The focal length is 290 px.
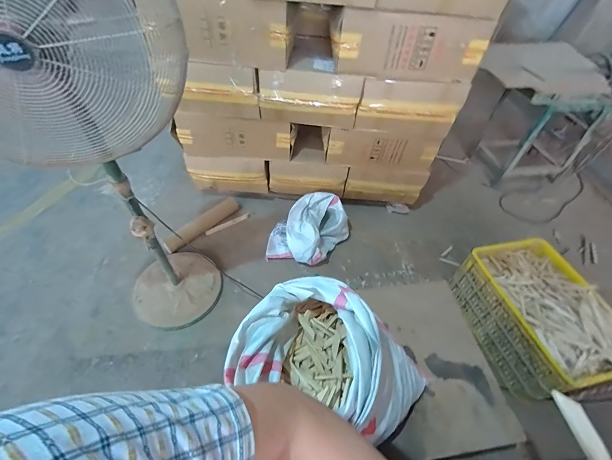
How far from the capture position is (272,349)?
722mm

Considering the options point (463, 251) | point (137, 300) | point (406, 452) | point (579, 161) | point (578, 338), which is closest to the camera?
point (406, 452)

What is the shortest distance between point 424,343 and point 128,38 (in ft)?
3.56

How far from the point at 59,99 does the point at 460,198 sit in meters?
2.01

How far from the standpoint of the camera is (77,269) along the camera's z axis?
4.927ft

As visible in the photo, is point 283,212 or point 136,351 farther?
point 283,212

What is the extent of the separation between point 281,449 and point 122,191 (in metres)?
0.90

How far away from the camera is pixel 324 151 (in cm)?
154.2

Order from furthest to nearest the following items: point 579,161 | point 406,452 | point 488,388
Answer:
point 579,161, point 488,388, point 406,452

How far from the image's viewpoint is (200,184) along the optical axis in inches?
69.40

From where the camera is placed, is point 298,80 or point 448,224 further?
point 448,224

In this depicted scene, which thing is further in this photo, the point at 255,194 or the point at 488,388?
the point at 255,194

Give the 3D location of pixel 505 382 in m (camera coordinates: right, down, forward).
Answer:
(0.825, 0.630, 1.202)

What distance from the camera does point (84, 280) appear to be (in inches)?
56.99

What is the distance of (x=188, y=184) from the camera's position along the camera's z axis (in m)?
2.07

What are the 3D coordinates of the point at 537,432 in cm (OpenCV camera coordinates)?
(77.3, 67.4, 96.9)

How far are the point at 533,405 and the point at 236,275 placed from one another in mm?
1345

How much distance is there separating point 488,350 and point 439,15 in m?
1.35

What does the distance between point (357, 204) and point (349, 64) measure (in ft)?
2.74

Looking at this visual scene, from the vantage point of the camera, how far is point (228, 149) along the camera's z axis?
1.57 meters

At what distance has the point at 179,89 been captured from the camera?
670 millimetres

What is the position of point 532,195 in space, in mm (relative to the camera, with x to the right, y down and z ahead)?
(1583, -241, 2023)

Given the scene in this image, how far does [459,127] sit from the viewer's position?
2162 mm
